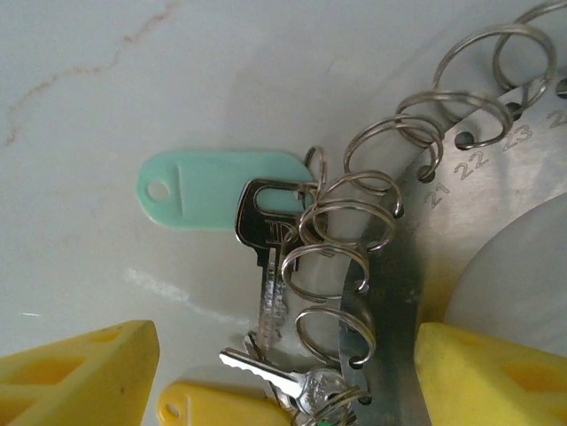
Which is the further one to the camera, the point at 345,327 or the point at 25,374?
the point at 345,327

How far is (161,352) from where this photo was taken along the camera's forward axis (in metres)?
0.12

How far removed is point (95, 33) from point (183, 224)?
61mm

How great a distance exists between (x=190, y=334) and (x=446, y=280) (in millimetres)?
80

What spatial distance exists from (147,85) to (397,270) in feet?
0.28

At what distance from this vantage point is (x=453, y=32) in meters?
0.08

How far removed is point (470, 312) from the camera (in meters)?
0.09

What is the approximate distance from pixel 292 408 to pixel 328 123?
8.3 cm

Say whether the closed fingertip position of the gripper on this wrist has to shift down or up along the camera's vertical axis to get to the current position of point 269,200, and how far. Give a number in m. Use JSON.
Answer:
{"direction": "up", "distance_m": 0.037}

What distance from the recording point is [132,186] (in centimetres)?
10.7

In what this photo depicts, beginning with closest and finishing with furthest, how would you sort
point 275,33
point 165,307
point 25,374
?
point 25,374, point 275,33, point 165,307

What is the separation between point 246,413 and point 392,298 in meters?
0.06

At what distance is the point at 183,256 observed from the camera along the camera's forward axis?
108 mm

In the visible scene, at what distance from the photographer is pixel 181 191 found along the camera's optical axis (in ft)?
0.34

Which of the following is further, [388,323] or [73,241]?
[73,241]

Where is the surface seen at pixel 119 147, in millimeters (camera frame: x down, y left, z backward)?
(-20, 49, -105)

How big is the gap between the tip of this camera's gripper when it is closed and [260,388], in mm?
27

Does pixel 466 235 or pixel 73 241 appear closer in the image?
pixel 466 235

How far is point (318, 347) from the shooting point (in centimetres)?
9.8

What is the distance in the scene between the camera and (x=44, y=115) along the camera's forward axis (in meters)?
0.11

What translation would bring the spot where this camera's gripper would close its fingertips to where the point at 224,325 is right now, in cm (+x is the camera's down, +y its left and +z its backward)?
(0.2, 2.0, -1.7)

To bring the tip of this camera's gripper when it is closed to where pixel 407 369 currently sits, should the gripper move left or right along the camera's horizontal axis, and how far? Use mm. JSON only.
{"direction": "right", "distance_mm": 32}

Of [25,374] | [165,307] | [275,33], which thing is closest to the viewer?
[25,374]

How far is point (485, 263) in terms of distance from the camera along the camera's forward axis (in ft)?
0.28

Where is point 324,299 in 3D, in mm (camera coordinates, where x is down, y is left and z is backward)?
(23, -12, -94)

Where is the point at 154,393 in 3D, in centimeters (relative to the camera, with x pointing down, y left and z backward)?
(6.4, 4.5, -12.2)
